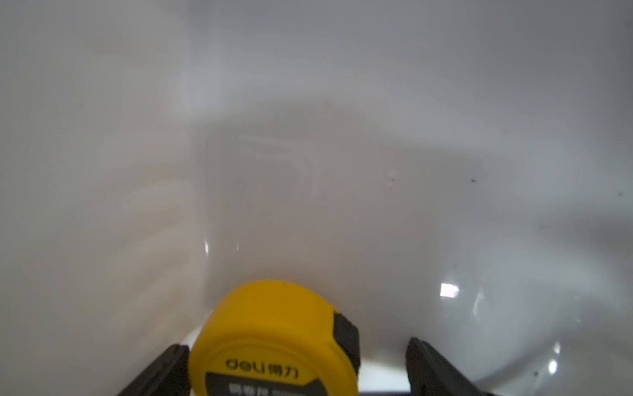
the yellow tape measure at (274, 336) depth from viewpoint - 7.1cm
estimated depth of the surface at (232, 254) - 9.7cm
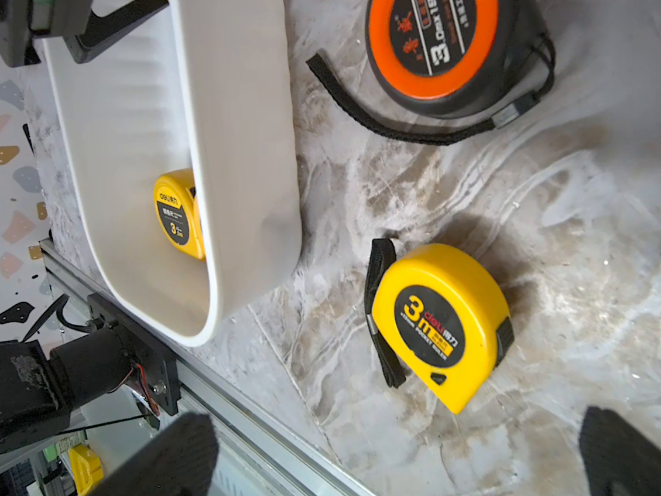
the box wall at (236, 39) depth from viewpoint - 18.1cm
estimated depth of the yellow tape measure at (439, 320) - 15.5cm
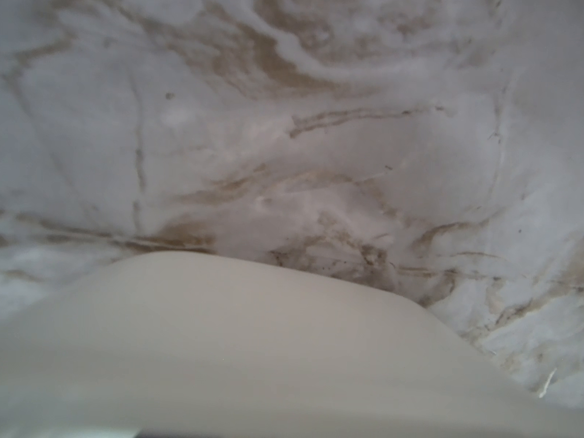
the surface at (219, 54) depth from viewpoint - 7.5cm
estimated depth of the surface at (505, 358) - 10.9cm
